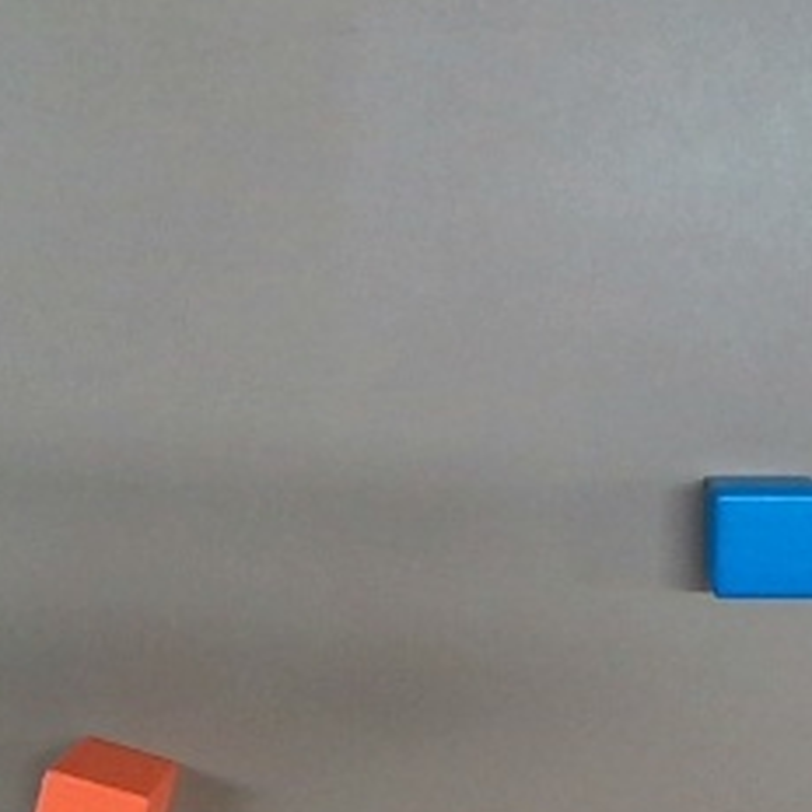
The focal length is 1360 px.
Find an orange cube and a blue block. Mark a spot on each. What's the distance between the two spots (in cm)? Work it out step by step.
Orange cube: at (106, 799), depth ≈ 62.1 cm
Blue block: at (768, 519), depth ≈ 59.9 cm
Offset across the image ≈ 32.7 cm
Depth offset = 62.1 − 59.9 = 2.2 cm
Distance = √(offset across the image² + depth offset²) = √(32.7² + 2.2²) = 32.8 cm
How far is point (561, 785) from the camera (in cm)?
67.1
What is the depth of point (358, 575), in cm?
65.2
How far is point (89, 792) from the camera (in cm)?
62.0
